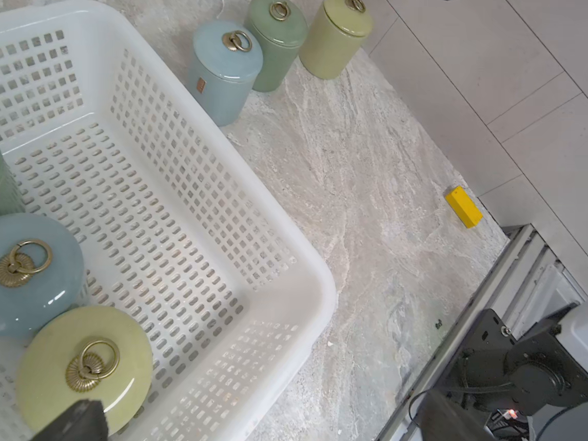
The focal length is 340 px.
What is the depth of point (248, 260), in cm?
35.2
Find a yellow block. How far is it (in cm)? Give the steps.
Pixel: (464, 207)
Endpoints: (451, 189), (477, 224)
Apparent size = sqrt((477 - 451)^2 + (224 - 189)^2) = 44 px
Real size: about 6.5 cm
Distance from the camera = focal length * real size / apparent size = 340 * 6.5 / 44 = 50.2 cm
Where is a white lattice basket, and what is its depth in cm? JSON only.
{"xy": [159, 78], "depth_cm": 32.4}
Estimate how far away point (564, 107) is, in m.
0.49
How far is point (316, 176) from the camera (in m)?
0.47
